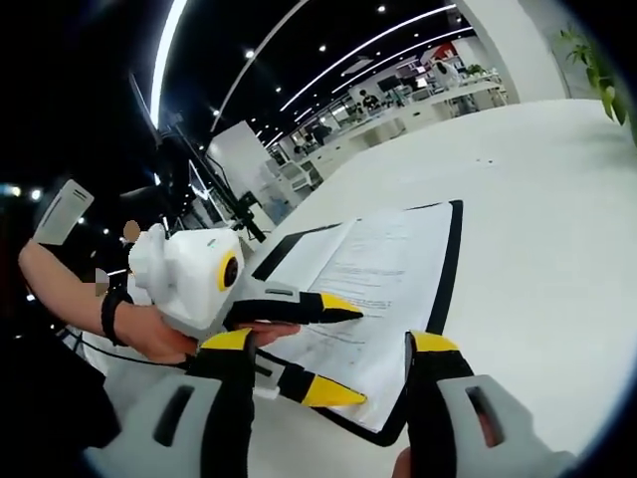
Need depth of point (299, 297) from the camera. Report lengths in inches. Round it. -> From the viewpoint of this photo, point (299, 297) is 8 inches away.
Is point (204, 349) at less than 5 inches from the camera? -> Yes.
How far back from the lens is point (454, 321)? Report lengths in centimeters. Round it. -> The camera is separated from point (454, 321) by 15 centimeters.
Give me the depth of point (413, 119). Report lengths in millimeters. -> Seen from the camera, point (413, 119) lies at a depth of 1820 millimeters.
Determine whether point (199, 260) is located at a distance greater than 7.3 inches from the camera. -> No.
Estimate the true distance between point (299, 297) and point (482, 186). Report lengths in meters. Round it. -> The real-world distance between point (299, 297) and point (482, 186) is approximately 0.32 meters.
